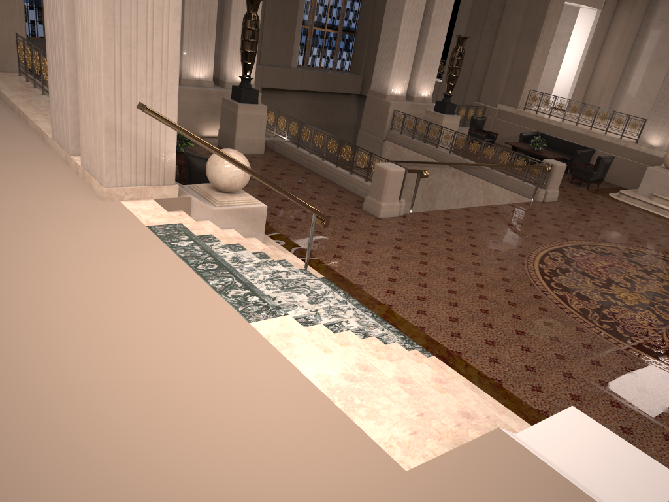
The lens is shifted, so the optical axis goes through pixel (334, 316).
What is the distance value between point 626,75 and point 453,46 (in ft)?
21.1

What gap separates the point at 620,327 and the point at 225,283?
5374mm

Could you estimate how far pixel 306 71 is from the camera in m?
20.8

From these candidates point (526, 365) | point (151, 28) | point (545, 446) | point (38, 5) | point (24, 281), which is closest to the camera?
point (545, 446)

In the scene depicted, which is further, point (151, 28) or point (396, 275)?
point (396, 275)

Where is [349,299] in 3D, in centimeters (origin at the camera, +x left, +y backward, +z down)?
(-17, -634, -19)

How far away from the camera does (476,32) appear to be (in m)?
18.4

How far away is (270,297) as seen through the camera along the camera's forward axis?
15.1ft

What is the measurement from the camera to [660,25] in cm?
1917

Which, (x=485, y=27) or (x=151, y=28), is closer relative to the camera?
(x=151, y=28)

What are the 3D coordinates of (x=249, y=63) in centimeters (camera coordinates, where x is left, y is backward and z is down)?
(163, -1106, -486)

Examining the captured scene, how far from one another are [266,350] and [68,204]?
9.18ft

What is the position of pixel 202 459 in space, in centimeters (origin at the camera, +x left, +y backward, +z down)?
(62, -273, 68)

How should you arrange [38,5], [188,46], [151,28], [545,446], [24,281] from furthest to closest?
[38,5], [188,46], [151,28], [24,281], [545,446]

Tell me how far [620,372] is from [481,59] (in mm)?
15098

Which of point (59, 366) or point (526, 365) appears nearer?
point (59, 366)

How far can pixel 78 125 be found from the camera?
597 centimetres

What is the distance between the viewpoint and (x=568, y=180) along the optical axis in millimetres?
14953

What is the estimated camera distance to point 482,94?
726 inches

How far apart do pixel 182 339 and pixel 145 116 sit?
8.99 ft

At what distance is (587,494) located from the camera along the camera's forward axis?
117 inches

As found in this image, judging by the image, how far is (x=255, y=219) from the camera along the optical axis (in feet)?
21.6

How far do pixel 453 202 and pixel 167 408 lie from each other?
12.2 metres
